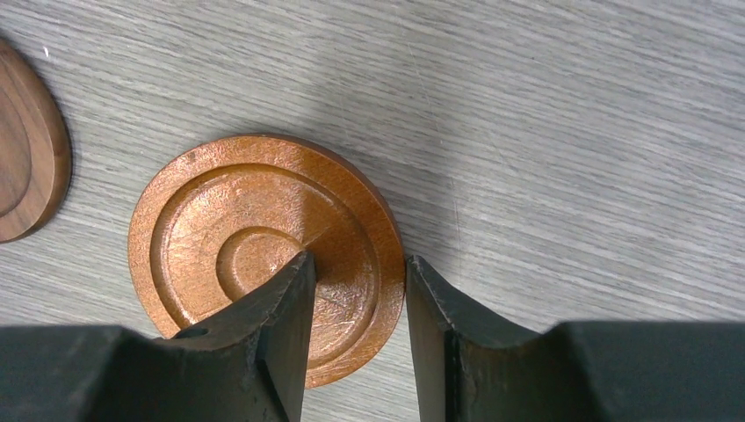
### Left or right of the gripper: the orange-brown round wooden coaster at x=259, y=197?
Left.

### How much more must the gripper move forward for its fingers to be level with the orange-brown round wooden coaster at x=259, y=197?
1.1 cm.

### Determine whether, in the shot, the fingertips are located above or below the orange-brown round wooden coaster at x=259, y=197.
Below.

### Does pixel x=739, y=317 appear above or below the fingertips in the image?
Below.

